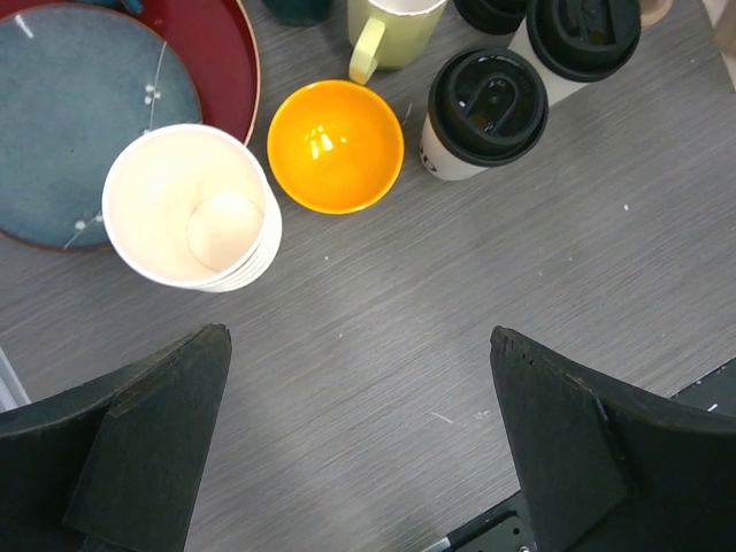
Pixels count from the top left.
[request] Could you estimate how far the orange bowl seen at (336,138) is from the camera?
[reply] 15.9 in
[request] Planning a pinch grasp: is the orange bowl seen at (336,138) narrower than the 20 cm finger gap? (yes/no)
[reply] yes
